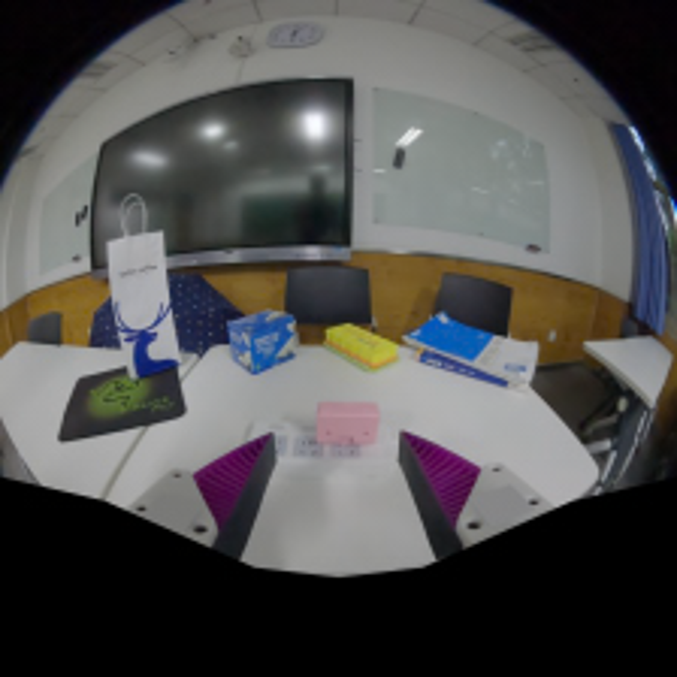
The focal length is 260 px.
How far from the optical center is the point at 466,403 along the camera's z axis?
411mm

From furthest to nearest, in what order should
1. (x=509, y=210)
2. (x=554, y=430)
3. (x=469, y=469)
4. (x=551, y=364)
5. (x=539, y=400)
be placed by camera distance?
(x=551, y=364) > (x=509, y=210) > (x=539, y=400) > (x=554, y=430) > (x=469, y=469)

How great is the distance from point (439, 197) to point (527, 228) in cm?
77.7

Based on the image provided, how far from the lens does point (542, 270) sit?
1.581 metres

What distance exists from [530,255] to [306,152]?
5.578ft

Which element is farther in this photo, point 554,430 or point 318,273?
point 318,273

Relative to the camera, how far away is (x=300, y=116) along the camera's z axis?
1.033 m

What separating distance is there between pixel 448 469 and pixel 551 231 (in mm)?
2314

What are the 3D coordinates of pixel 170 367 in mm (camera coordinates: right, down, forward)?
(-355, 63, 475)

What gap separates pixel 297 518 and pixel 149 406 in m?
0.320

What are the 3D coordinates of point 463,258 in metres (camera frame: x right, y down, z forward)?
(0.808, -0.511, 1.523)

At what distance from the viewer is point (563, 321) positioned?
1.790m

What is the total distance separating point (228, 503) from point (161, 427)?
1.101 ft

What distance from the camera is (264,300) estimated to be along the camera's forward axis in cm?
155.2

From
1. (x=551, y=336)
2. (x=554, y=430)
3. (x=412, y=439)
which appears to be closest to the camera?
(x=412, y=439)

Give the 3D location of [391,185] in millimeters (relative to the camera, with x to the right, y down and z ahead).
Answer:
(304, -878, 1331)

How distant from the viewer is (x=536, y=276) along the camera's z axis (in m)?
1.596

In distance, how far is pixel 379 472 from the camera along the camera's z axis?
0.275m

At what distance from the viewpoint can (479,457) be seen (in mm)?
293

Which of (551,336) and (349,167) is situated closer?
(349,167)

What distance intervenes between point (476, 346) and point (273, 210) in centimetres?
118.9

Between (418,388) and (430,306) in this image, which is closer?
(418,388)

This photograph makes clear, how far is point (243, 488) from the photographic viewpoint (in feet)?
0.320
